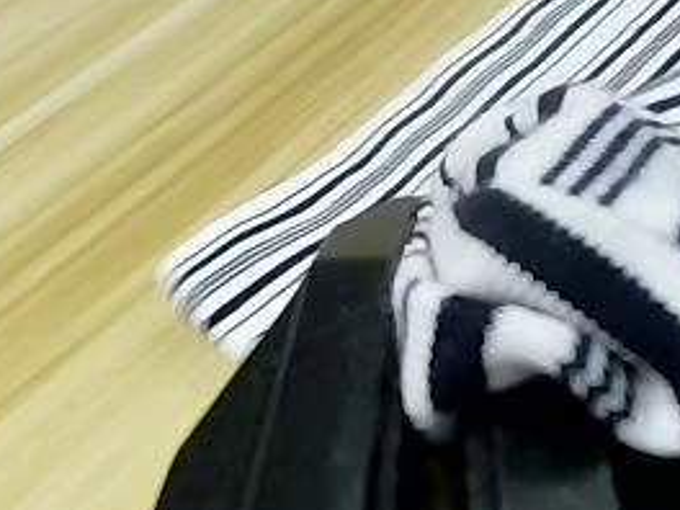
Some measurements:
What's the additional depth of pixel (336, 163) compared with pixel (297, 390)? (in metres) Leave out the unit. 0.176
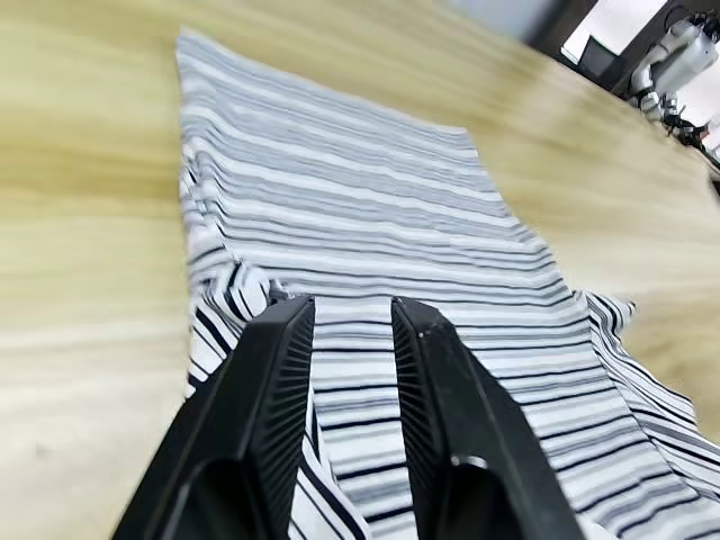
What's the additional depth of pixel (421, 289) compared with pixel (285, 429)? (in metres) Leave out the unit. 0.163
